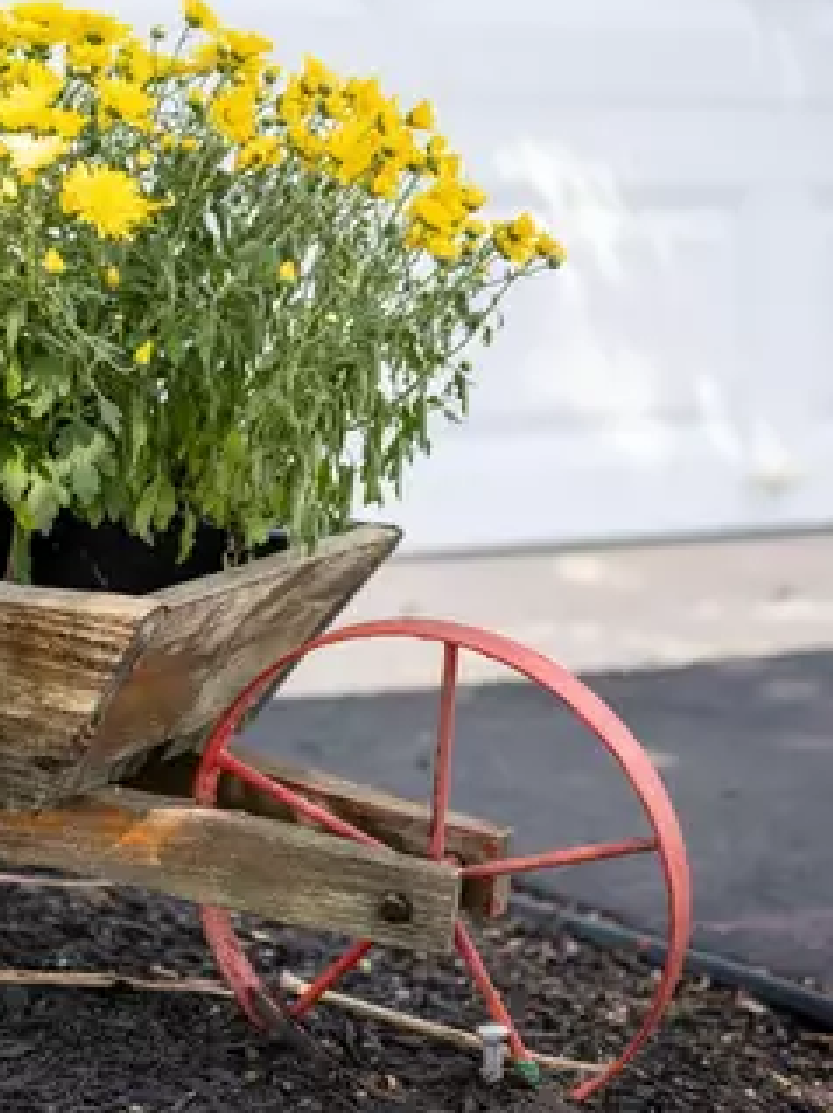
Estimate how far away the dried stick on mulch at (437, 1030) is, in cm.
238.7
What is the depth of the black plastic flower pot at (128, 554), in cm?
221.1
